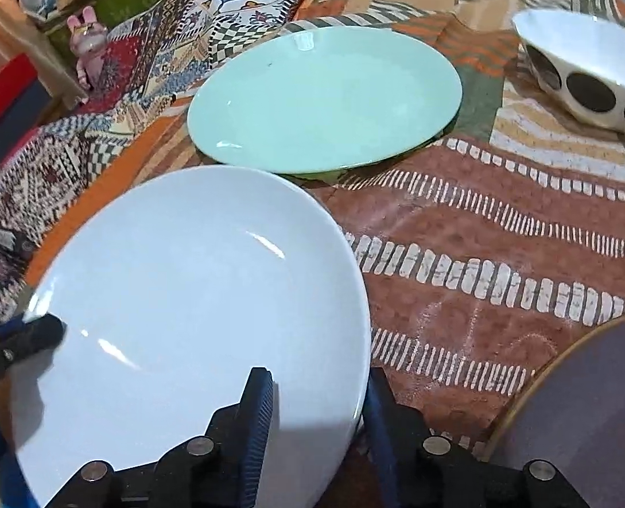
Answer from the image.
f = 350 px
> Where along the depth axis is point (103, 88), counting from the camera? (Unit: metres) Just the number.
0.617
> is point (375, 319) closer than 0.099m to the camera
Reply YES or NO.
NO
